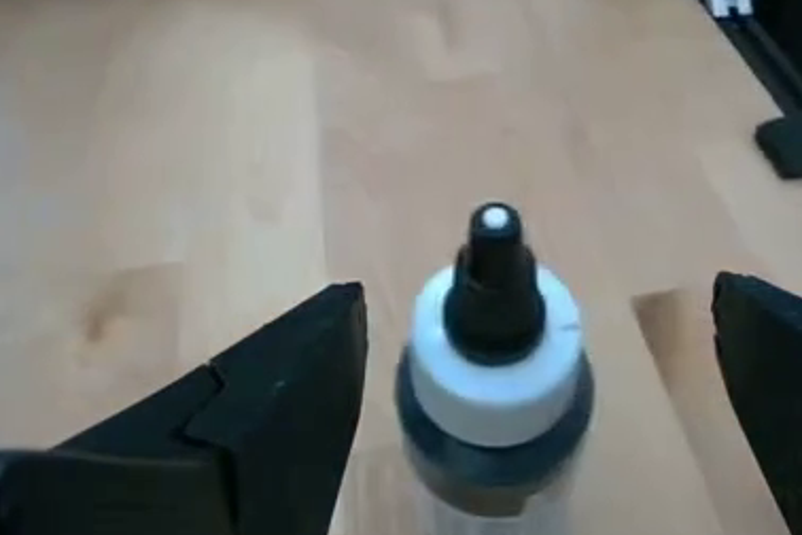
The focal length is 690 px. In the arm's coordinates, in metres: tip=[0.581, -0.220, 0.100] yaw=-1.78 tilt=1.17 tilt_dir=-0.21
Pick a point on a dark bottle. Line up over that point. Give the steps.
Dark bottle: pixel (497, 391)
Spot straight below the gripper: (513, 502)
Error right in the picture ≈ -0.006 m
Error up in the picture ≈ -0.019 m (as if seen from straight overhead; perspective puts the point's pixel above the landing spot)
Picture right, in the arm's axes = (cos(yaw), sin(yaw)) = (cos(-1.78), sin(-1.78)) = (-0.208, -0.978)
Picture up, in the arm's axes = (-sin(yaw), cos(yaw)) = (0.978, -0.208)
Move = error right × picture right + error up × picture up = -0.006 × (-0.208, -0.978) + (-0.019) × (0.978, -0.208) = (-0.017, 0.010) m
Goal = tip + move = (0.581, -0.220) + (-0.017, 0.010) = (0.564, -0.210) m
Distance to move = √((-0.017)² + 0.010²) = 0.01972 m
Lined up to begin with (within 0.02 m)? 0.01972 < 0.02, so yes
